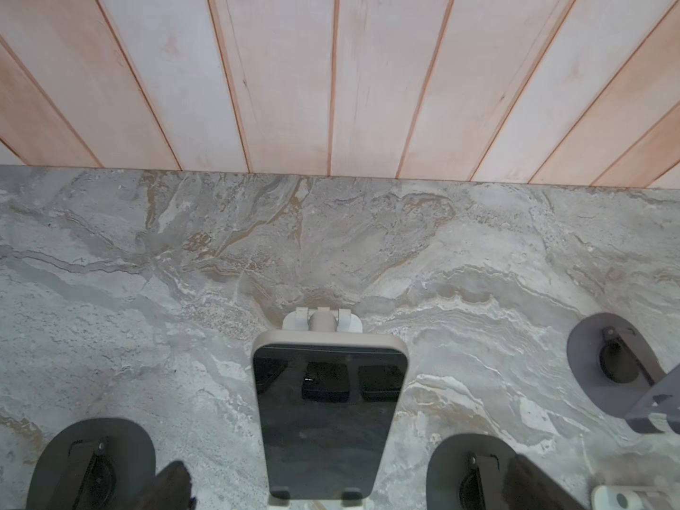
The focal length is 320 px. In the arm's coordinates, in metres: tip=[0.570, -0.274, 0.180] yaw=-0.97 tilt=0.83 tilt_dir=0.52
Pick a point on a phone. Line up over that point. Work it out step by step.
Phone: at (329, 419)
Where the gripper would land: (329, 453)
Offset right in the image ≈ -0.002 m
Offset up in the image ≈ 0.017 m
Image right, in the arm's axes = (cos(yaw), sin(yaw)) = (cos(-0.97), sin(-0.97)) = (0.565, -0.825)
Image up, in the arm's axes = (-sin(yaw), cos(yaw)) = (0.825, 0.565)
Move = offset right * image right + offset up * image up = -0.002 * (0.565, -0.825) + 0.017 * (0.825, 0.565) = (0.013, 0.011) m
New position = tip + move = (0.570, -0.274) + (0.013, 0.011) = (0.583, -0.263) m
Distance to move = sqrt(0.013^2 + 0.011^2) = 0.017 m
Lined up before moving (within 0.02 m)? 0.017 < 0.02, so yes
